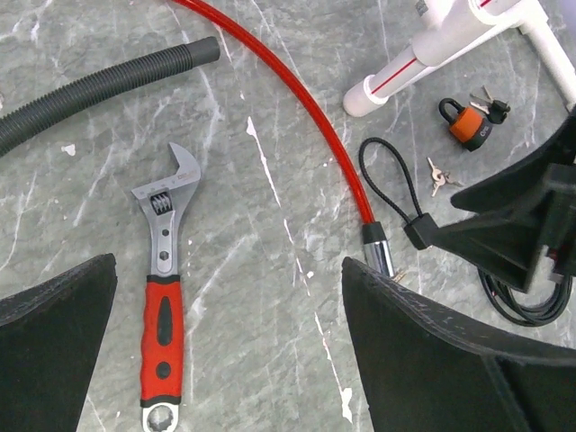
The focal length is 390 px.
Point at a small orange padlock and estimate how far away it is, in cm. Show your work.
Pixel: (468, 125)
Edge pixels: (441, 101), (483, 141)
Size in pixels = √((483 − 441)² + (141 − 101)²) = 58 px
Real size ≈ 7.3 cm
Distance from the camera = focal length × real size ÷ size in pixels = 390 × 7.3 ÷ 58 = 49.1 cm
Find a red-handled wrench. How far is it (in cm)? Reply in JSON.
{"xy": [164, 197], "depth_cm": 35.4}
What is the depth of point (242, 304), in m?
0.37
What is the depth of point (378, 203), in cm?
44.4
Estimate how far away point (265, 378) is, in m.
0.37
